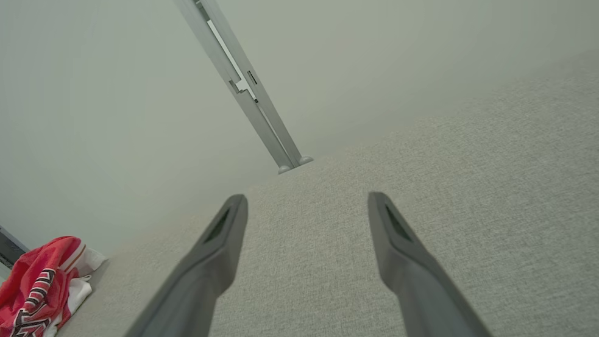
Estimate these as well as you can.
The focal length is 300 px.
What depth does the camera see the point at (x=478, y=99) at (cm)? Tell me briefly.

The point at (x=478, y=99) appears at a camera distance of 40.1 cm.

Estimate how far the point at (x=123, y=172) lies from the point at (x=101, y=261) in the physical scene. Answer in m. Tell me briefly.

Going straight from the point at (x=101, y=261) to the point at (x=123, y=172) covers 0.406 m.

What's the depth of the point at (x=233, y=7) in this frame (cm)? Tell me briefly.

The point at (x=233, y=7) is at a depth of 64.8 cm.

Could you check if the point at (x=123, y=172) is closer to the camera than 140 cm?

Yep.

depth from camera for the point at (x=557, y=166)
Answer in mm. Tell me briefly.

The camera sees the point at (x=557, y=166) at a depth of 241 mm.

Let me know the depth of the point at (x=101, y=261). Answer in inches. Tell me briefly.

The point at (x=101, y=261) sits 20.8 in from the camera.

